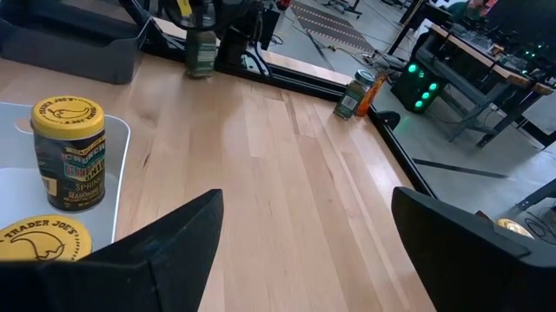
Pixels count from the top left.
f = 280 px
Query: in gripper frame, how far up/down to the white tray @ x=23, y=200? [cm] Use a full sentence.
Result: The up/down offset of the white tray @ x=23, y=200 from the tool axis, in the gripper's own frame, is 8.2 centimeters down.
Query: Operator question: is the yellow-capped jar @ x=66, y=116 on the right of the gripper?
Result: No
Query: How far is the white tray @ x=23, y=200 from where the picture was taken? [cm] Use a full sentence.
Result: From the lens, the white tray is about 27.3 centimeters away.
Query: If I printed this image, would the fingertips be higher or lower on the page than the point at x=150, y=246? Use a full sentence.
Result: In the image, the fingertips appear higher than the point at x=150, y=246.
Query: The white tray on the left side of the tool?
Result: Yes
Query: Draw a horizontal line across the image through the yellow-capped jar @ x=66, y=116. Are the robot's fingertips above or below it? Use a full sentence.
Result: The robot's fingertips appear below the yellow-capped jar @ x=66, y=116 in the image.
